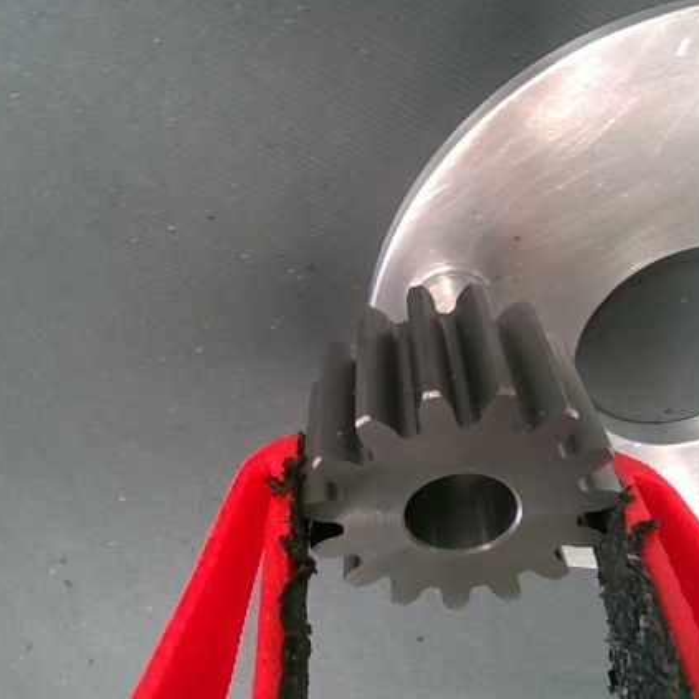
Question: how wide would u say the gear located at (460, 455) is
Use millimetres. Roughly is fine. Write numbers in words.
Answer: Thirty-eight millimetres.

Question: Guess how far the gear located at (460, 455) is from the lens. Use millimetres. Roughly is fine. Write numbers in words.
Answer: Seventy-nine millimetres.

